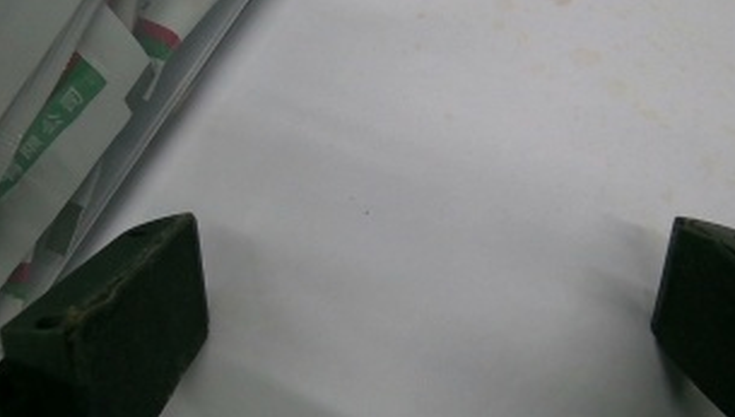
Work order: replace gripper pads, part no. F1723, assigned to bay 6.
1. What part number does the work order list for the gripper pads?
F1723
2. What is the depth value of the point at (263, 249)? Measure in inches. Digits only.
4
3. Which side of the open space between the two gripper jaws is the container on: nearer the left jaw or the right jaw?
Nearer the left jaw
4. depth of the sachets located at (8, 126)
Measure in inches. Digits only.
3
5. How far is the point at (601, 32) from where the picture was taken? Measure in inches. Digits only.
5
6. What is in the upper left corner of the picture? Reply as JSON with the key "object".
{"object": "white packets with green and red printing"}
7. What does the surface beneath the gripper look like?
It is a plain, pale whitish-grey surface with a few faint stains.
